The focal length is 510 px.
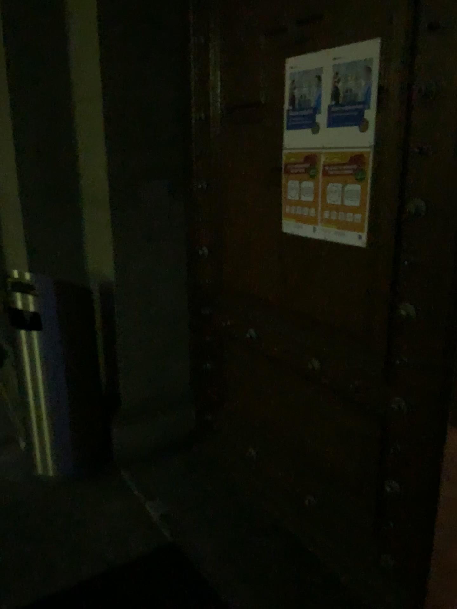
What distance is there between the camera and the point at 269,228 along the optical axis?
6.66 feet

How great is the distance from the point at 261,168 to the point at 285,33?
0.48m

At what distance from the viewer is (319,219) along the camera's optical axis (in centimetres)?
177

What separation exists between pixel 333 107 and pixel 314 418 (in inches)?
44.5

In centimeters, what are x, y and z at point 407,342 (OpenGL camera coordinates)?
(54, -13, -153)

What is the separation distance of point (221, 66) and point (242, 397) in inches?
57.8

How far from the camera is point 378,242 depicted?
1.59m

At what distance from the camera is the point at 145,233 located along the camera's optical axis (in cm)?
246

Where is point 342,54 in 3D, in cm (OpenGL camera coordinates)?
(35, 75, -157)

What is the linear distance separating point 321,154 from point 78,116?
1343 mm

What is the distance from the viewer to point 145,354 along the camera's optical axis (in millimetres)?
2602

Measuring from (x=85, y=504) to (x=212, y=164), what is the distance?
5.37 feet

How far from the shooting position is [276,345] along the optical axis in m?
2.11

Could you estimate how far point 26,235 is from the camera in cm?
275

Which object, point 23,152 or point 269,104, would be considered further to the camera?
point 23,152

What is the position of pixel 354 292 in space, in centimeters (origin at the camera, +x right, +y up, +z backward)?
(42, 2, -170)

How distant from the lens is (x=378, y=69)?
148 cm

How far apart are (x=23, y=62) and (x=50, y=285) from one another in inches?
45.4

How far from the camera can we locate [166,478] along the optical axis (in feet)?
8.03
